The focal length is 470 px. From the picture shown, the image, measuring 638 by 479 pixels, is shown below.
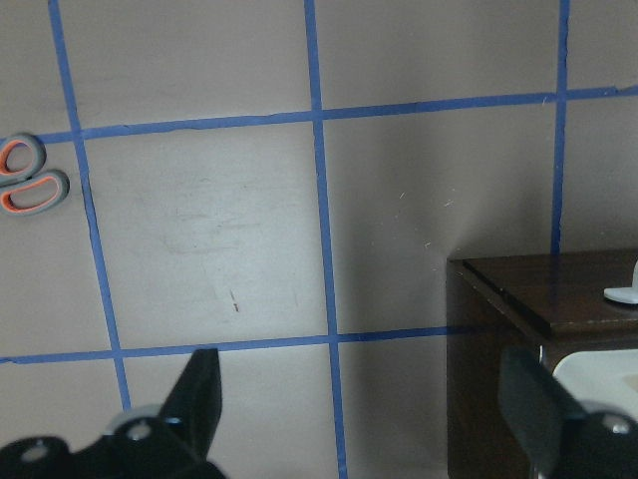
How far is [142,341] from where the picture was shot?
1.646 feet

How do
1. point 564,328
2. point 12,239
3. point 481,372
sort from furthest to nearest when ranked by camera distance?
point 12,239, point 481,372, point 564,328

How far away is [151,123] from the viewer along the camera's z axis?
1.482 ft

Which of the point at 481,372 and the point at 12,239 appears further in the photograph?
the point at 12,239

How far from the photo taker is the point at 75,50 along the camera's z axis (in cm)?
43.7

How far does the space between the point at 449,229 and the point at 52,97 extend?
409mm

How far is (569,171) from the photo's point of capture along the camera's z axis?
18.16 inches

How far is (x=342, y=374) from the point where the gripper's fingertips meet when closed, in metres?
0.369

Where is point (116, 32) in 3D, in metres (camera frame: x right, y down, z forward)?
(-0.196, -0.191, 0.433)

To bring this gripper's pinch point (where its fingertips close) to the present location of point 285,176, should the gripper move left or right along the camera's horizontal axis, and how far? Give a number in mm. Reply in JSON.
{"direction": "left", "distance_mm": 52}

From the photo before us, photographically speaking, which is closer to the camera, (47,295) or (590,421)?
(590,421)

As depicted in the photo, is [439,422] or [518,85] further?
[439,422]

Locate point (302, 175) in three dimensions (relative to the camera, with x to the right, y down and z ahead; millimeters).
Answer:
(-24, -62, 463)

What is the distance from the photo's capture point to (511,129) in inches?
17.82

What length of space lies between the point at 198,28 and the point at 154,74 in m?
0.060

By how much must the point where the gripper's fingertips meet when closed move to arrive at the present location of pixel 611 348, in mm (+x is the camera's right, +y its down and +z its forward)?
(160, 28, 120)

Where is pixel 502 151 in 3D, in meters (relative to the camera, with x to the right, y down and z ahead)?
(0.173, -0.085, 0.457)

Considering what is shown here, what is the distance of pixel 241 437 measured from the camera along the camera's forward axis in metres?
0.528

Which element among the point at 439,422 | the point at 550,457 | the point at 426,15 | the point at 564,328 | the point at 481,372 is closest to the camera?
the point at 550,457

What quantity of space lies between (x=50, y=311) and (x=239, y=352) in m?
0.205

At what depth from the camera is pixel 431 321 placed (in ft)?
1.630

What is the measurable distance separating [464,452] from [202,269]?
319 mm

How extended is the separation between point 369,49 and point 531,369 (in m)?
0.378

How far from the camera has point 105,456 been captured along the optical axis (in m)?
0.093

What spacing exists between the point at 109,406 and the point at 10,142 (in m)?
0.296

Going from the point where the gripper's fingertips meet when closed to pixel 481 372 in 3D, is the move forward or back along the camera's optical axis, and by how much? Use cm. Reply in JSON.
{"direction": "forward", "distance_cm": 23.0}

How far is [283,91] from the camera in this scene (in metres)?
0.445
